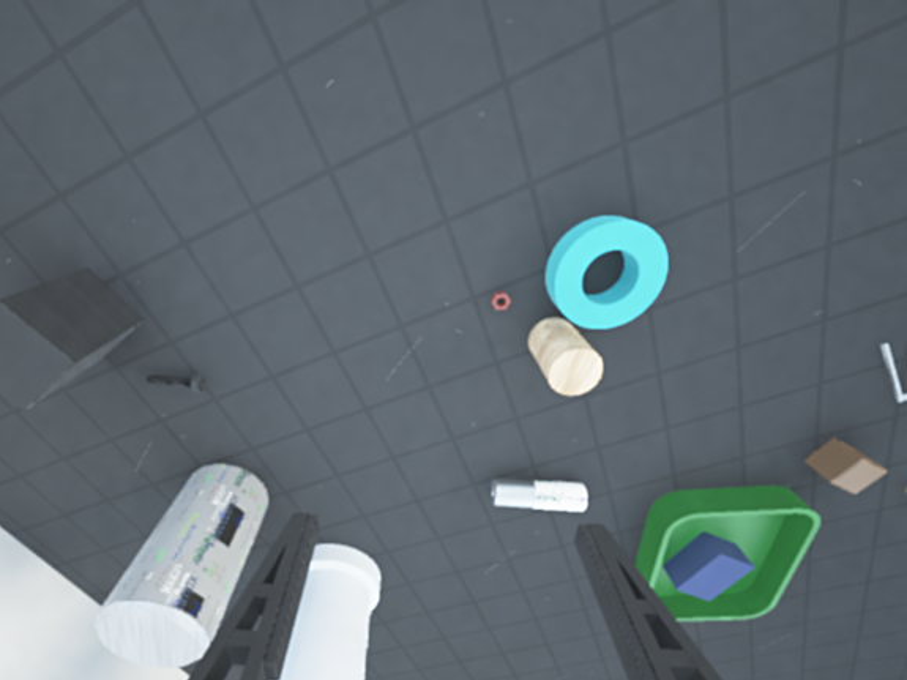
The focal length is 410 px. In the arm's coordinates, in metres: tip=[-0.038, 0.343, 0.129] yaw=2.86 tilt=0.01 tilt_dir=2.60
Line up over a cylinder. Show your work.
Cylinder: at (565, 357)
Where the gripper would land: (428, 310)
Error right in the picture ≈ 0.074 m
Error up in the picture ≈ -0.009 m
Picture right, in the arm's axes = (cos(yaw), sin(yaw)) = (cos(2.86), sin(2.86)) = (-0.961, 0.278)
Picture up, in the arm's axes = (-sin(yaw), cos(yaw)) = (-0.278, -0.961)
Move = error right · picture right + error up · picture up = 0.074 · (-0.961, 0.278) + (-0.009) · (-0.278, -0.961) = (-0.069, 0.029) m
Goal = tip + move = (-0.038, 0.343) + (-0.069, 0.029) = (-0.107, 0.372) m
Length of the move = √((-0.069)² + 0.029²) = 0.075 m
Lined up before moving (within 0.02 m)? 0.075 ≥ 0.02, so no
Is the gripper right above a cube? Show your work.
Cube: at (844, 466)
Where the gripper would land: (428, 310)
Error right in the picture ≈ 0.297 m
Error up in the picture ≈ -0.102 m
Picture right, in the arm's axes = (cos(yaw), sin(yaw)) = (cos(2.86), sin(2.86)) = (-0.961, 0.278)
Picture up, in the arm's axes = (-sin(yaw), cos(yaw)) = (-0.278, -0.961)
Move = error right · picture right + error up · picture up = 0.297 · (-0.961, 0.278) + (-0.102) · (-0.278, -0.961) = (-0.257, 0.181) m
Goal = tip + move = (-0.038, 0.343) + (-0.257, 0.181) = (-0.295, 0.524) m
Length of the move = √((-0.257)² + 0.181²) = 0.314 m
Lined up (within 0.02 m)? 0.314 ≥ 0.02, so no
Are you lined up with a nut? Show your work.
Nut: at (503, 305)
Where the gripper would land: (428, 310)
Error right in the picture ≈ 0.046 m
Error up in the picture ≈ 0.005 m
Picture right, in the arm's axes = (cos(yaw), sin(yaw)) = (cos(2.86), sin(2.86)) = (-0.961, 0.278)
Picture up, in the arm's axes = (-sin(yaw), cos(yaw)) = (-0.278, -0.961)
Move = error right · picture right + error up · picture up = 0.046 · (-0.961, 0.278) + 0.005 · (-0.278, -0.961) = (-0.046, 0.008) m
Goal = tip + move = (-0.038, 0.343) + (-0.046, 0.008) = (-0.084, 0.351) m
Length of the move = √((-0.046)² + 0.008²) = 0.047 m
Lined up (within 0.02 m)? 0.047 ≥ 0.02, so no
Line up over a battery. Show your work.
Battery: at (538, 494)
Where the gripper would land: (428, 310)
Error right in the picture ≈ 0.090 m
Error up in the picture ≈ -0.141 m
Picture right, in the arm's axes = (cos(yaw), sin(yaw)) = (cos(2.86), sin(2.86)) = (-0.961, 0.278)
Picture up, in the arm's axes = (-sin(yaw), cos(yaw)) = (-0.278, -0.961)
Move = error right · picture right + error up · picture up = 0.090 · (-0.961, 0.278) + (-0.141) · (-0.278, -0.961) = (-0.047, 0.161) m
Goal = tip + move = (-0.038, 0.343) + (-0.047, 0.161) = (-0.085, 0.504) m
Length of the move = √((-0.047)² + 0.161²) = 0.168 m
Lined up before moving (within 0.02 m)? 0.168 ≥ 0.02, so no
